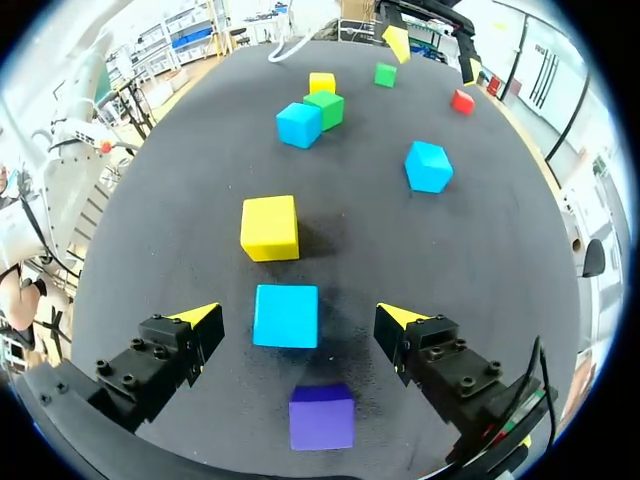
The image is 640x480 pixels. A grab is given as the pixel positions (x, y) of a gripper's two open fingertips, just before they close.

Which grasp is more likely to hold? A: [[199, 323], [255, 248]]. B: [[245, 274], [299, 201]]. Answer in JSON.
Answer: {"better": "B", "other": "finger_hits_object"}

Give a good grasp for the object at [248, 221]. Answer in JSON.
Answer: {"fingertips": [[235, 238], [314, 234]]}

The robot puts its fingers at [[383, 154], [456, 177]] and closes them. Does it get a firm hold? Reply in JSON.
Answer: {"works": true}

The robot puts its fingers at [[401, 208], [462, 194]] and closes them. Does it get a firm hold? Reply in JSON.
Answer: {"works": false, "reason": "slips"}

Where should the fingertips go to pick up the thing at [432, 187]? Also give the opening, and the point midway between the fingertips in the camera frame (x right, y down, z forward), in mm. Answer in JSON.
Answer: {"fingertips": [[399, 179], [450, 182]], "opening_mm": 55, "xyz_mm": [102, -44, 154]}

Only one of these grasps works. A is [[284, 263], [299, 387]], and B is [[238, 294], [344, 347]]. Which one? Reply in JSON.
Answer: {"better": "B", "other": "blocked"}

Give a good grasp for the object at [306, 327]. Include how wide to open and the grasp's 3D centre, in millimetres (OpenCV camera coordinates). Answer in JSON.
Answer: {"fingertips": [[245, 317], [337, 319]], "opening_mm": 52, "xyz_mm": [-9, 49, 112]}

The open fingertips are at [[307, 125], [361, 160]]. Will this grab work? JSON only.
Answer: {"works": false, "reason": "finger_hits_object"}

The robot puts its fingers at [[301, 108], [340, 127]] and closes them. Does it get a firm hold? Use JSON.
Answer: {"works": true}

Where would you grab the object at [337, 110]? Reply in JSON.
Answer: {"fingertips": [[286, 148], [352, 115]]}

